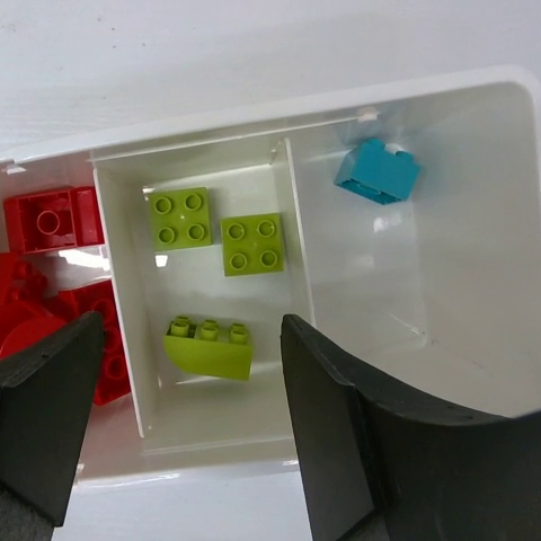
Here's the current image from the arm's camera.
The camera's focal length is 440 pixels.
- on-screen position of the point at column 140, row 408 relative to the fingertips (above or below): below
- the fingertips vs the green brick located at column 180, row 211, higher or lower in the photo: lower
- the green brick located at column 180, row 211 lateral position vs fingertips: 0.009 m to the left
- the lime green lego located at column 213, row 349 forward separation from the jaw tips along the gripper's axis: 0.035 m
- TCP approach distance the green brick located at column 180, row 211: 0.094 m
